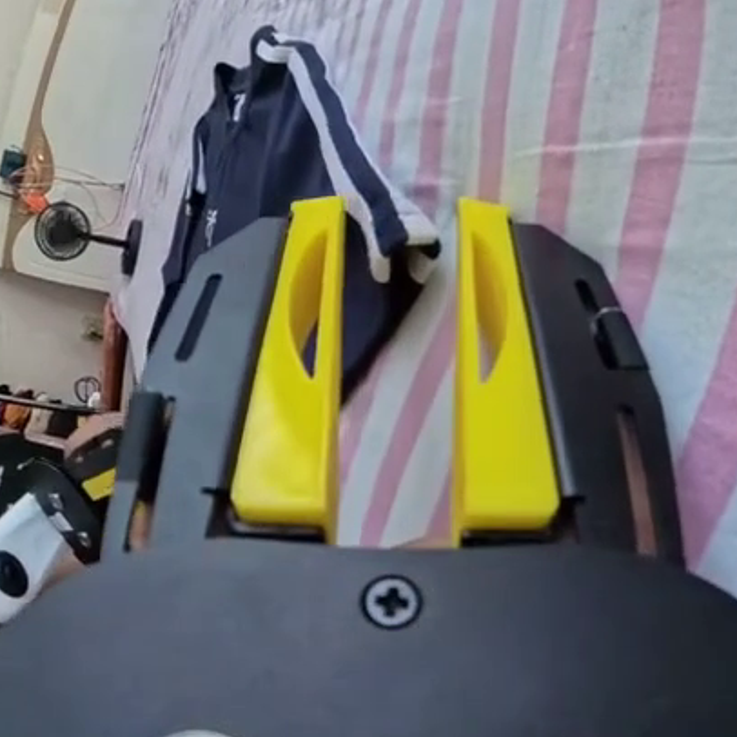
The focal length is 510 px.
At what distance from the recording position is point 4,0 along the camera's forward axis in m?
1.77

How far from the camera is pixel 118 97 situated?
85.48 inches

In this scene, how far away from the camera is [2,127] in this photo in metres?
2.02

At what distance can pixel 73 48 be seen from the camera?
199.5cm

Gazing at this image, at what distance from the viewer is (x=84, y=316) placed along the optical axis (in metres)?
2.71

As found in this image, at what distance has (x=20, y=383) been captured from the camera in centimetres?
269.9

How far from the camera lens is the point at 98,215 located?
91.52 inches

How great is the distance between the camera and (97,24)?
198.8cm

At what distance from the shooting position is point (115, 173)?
2.30m
